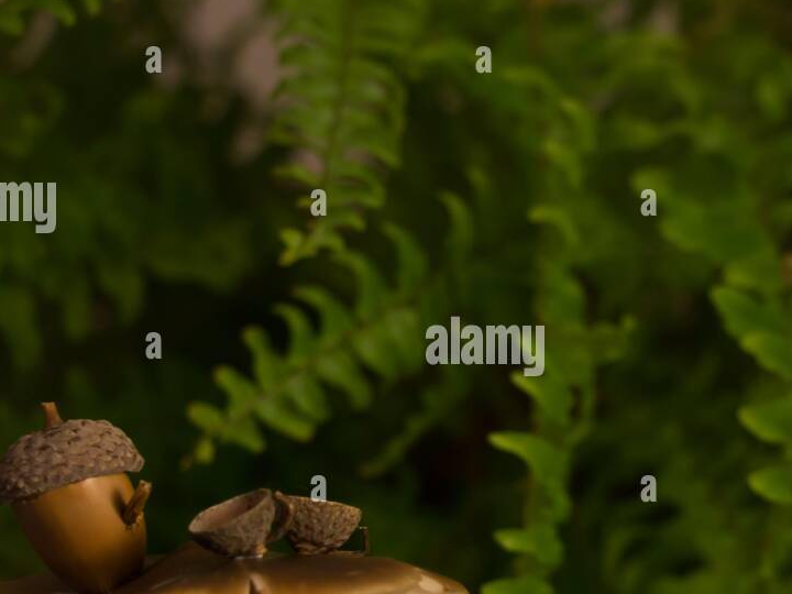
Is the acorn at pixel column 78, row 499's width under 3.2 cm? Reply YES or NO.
YES
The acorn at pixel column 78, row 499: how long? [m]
0.027 m
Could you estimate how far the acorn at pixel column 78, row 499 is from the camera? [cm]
19.7 cm
